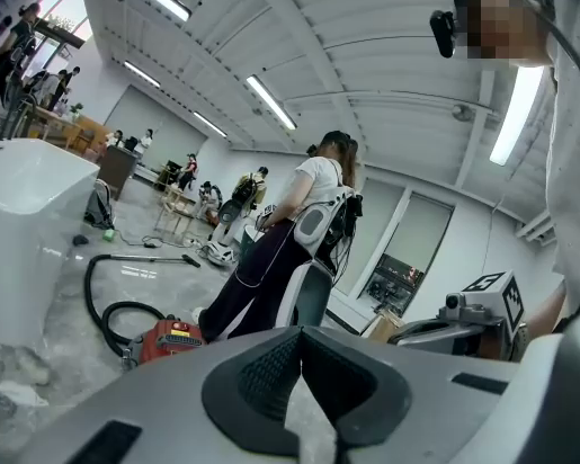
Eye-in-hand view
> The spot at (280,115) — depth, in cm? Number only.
272
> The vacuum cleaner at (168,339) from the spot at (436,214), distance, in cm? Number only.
349
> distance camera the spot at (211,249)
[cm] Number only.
222
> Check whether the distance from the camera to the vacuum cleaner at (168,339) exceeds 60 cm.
nope
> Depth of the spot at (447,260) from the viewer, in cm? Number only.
198
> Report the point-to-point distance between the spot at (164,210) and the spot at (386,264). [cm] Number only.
358
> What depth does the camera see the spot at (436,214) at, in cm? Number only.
233
